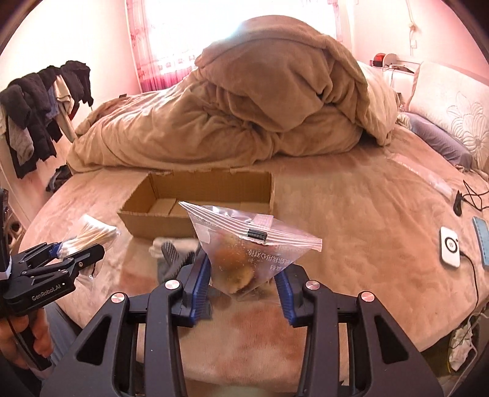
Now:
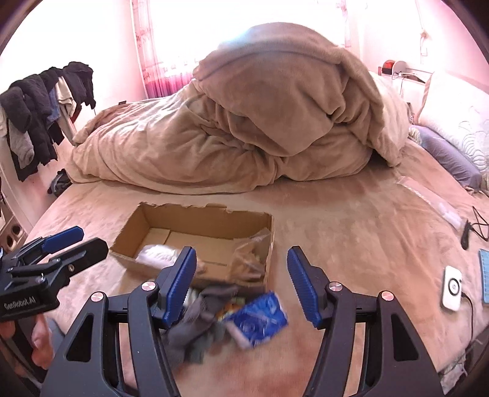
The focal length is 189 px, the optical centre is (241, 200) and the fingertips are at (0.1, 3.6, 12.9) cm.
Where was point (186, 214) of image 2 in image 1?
[193, 180]
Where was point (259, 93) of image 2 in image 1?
[256, 73]
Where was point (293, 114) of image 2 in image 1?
[286, 91]
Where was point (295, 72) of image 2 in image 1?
[287, 55]
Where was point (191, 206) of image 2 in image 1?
[197, 171]
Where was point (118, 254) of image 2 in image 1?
[127, 212]
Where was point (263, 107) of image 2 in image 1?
[260, 85]
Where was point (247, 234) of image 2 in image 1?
[249, 196]
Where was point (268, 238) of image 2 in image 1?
[268, 196]
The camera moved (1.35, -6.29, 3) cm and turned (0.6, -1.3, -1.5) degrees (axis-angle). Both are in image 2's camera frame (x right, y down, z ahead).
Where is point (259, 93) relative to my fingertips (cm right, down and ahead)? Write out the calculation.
Same point in image 1: (256, 73)
Lens distortion: too large to triangulate
Estimated depth ≈ 27.2 cm
Right of the camera ≈ 2.8 cm
Down from the camera ≈ -17.4 cm
From the fingertips = (right, down, depth) - fingertips = (2.8, -17.4, 27.2) - (0.1, 3.6, 12.9) = (2.7, -21.0, 14.3) cm
Would the fingertips close on that exact spot? no
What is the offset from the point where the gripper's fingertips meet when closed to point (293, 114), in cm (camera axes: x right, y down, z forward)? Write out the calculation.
Same point in image 1: (286, 91)
Lens distortion: too large to triangulate
Estimated depth ≈ 29.1 cm
Right of the camera ≈ 8.8 cm
Down from the camera ≈ -14.7 cm
From the fingertips = (right, down, depth) - fingertips = (8.8, -14.7, 29.1) - (0.1, 3.6, 12.9) = (8.7, -18.3, 16.2) cm
Would the fingertips close on that exact spot? no
